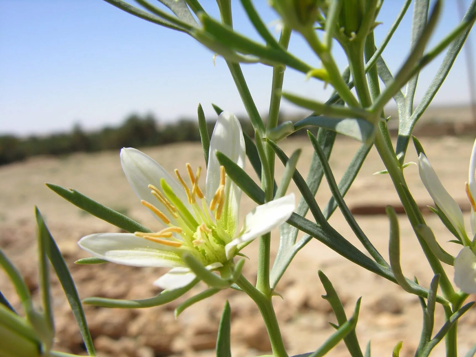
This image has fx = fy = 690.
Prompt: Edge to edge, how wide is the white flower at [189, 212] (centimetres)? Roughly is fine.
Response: 3 centimetres.

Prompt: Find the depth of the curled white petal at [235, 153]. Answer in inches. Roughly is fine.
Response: 4 inches.

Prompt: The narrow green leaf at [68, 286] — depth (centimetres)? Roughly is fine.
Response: 10 centimetres.

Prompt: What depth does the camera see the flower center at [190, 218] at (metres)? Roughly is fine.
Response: 0.10 metres.

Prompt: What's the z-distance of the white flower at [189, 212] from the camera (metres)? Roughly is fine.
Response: 0.10 metres.

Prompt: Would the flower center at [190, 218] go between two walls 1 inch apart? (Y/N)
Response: Y.

